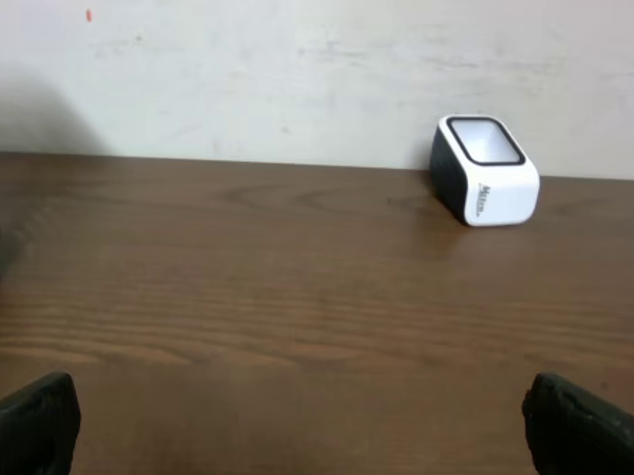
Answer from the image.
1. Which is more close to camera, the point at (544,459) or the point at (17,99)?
the point at (544,459)
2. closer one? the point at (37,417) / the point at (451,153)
the point at (37,417)
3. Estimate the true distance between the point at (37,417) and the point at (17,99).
roughly 59.1 cm
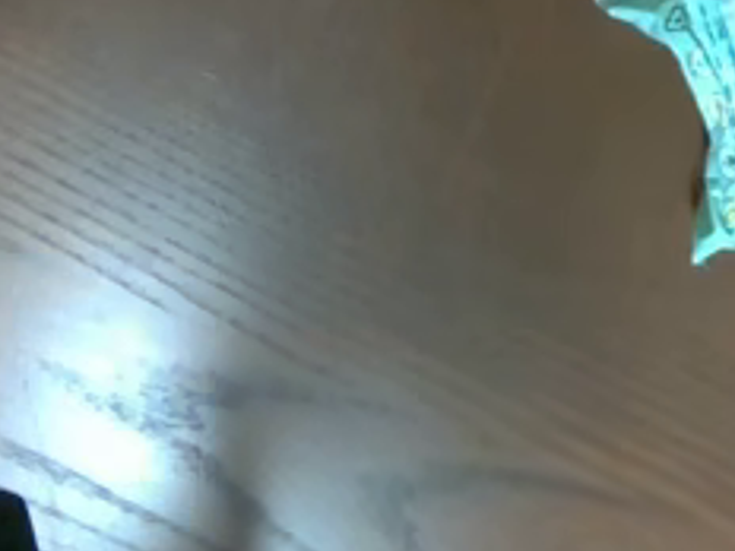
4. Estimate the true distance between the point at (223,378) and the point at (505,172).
roughly 12.7 cm
